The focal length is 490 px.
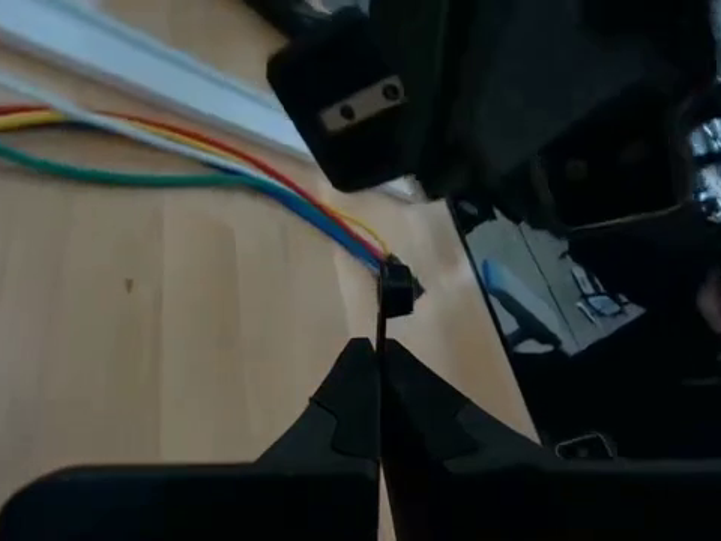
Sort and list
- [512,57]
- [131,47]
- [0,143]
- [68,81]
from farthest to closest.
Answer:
[131,47]
[68,81]
[0,143]
[512,57]

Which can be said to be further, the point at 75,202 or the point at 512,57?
the point at 75,202

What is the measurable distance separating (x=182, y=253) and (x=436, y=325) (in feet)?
0.777

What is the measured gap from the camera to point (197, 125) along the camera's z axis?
297 mm

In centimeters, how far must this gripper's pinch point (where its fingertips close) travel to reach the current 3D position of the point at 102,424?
11.4

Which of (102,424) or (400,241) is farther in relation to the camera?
(400,241)

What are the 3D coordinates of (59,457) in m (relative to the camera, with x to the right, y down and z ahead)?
(-0.096, 0.060, 0.148)

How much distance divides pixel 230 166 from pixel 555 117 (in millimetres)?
224

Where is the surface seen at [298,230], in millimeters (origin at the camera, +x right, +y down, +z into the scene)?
(-42, -27, 326)

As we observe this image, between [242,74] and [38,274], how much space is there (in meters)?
0.259

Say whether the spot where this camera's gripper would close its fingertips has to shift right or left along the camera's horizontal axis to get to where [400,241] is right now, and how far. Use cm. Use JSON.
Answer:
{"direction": "right", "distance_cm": 3.1}

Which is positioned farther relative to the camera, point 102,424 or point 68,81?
point 68,81

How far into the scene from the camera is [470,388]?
0.397 m

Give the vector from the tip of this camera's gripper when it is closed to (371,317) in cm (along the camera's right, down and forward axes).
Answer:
(0.3, 1.3, 22.8)

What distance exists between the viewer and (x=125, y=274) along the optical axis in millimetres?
204

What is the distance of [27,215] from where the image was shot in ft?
0.602

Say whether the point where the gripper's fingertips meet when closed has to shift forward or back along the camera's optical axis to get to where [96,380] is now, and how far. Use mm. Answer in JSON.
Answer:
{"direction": "forward", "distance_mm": 61}

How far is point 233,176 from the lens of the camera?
29.2cm

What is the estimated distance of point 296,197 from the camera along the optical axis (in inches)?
13.14

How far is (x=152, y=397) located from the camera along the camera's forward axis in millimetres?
184

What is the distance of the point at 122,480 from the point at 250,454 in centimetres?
18.4

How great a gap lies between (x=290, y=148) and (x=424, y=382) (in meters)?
0.311

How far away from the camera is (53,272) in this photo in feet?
0.589

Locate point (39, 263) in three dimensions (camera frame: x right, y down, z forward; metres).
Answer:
(-0.122, -0.003, 0.177)

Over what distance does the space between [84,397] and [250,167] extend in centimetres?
18.9

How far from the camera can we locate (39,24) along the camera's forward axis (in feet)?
0.765

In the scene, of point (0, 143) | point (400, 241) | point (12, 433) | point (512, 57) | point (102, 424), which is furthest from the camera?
point (400, 241)
